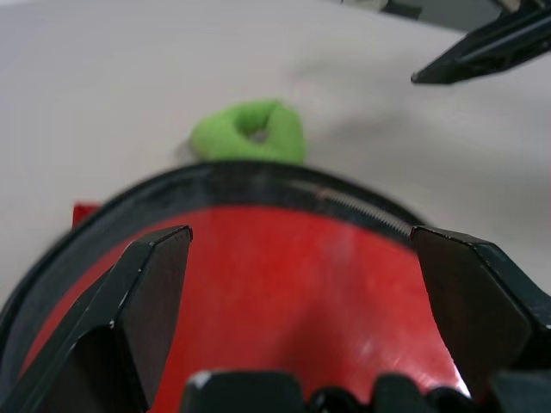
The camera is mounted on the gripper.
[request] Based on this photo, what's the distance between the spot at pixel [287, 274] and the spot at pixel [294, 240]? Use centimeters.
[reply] 2.1 cm
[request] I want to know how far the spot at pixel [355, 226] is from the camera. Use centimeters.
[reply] 18.1 cm
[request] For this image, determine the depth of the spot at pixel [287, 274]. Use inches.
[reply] 6.1 in
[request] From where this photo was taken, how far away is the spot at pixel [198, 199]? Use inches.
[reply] 7.3 in
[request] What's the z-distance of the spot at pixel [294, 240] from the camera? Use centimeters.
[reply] 17.0 cm
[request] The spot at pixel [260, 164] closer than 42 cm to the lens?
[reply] Yes
